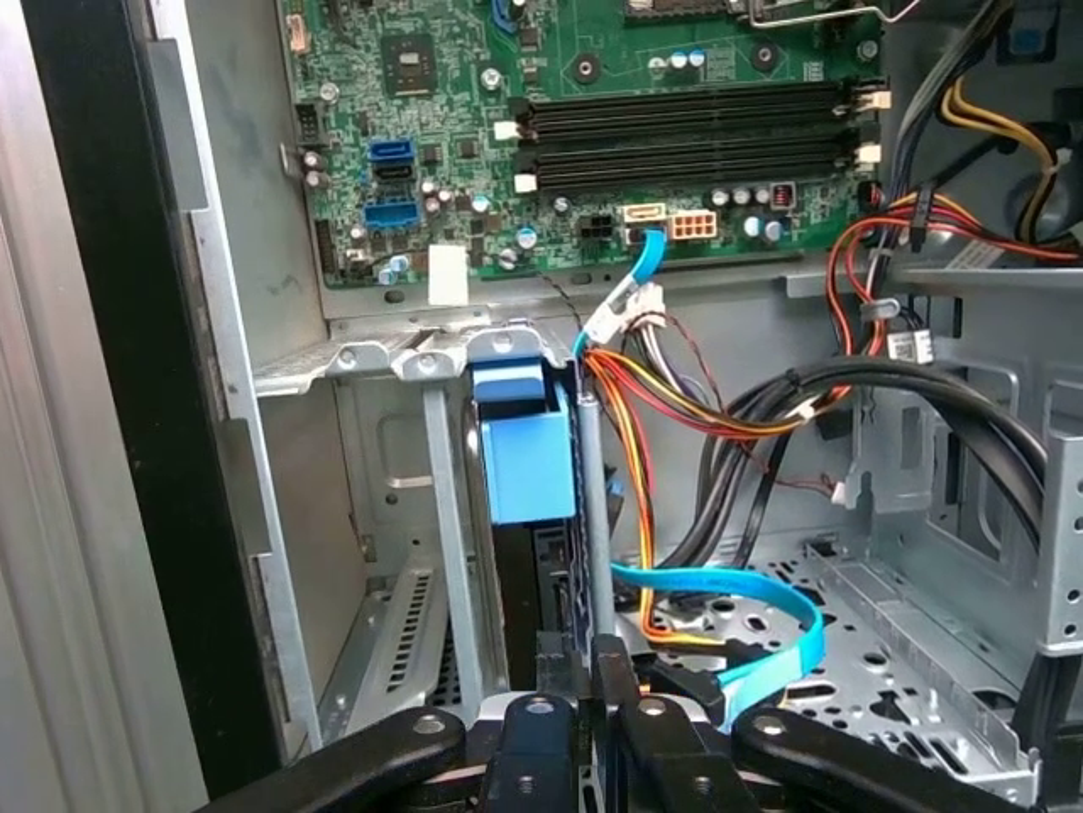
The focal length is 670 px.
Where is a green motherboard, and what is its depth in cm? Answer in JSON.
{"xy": [501, 127], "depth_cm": 26.5}
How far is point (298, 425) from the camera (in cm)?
25.6
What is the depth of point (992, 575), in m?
0.250
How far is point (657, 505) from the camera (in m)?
0.337
